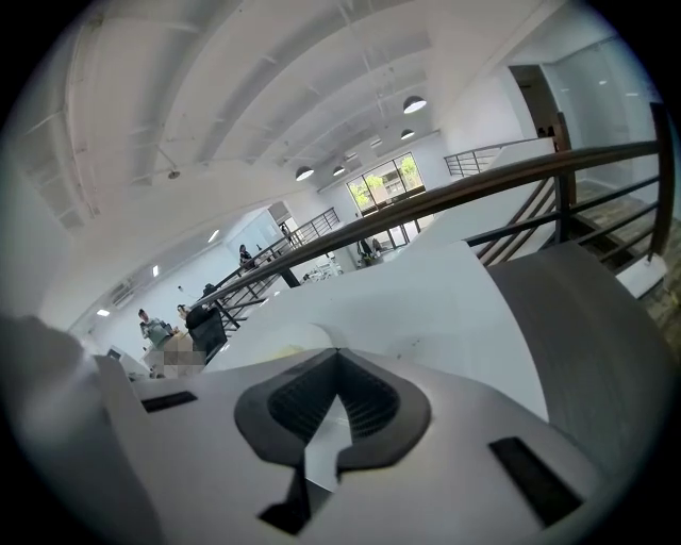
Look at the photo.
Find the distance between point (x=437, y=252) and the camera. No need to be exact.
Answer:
~21 centimeters
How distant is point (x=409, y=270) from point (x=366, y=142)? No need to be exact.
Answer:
~679 centimeters
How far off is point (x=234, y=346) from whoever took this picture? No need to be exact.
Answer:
~27 centimeters
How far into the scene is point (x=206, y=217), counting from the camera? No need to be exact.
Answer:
~303 centimeters
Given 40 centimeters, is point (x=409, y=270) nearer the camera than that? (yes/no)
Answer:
Yes
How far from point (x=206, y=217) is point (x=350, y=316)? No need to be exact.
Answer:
~437 centimeters
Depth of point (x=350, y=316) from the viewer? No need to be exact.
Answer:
~19 centimeters
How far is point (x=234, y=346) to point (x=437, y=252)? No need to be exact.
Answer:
~40 centimeters
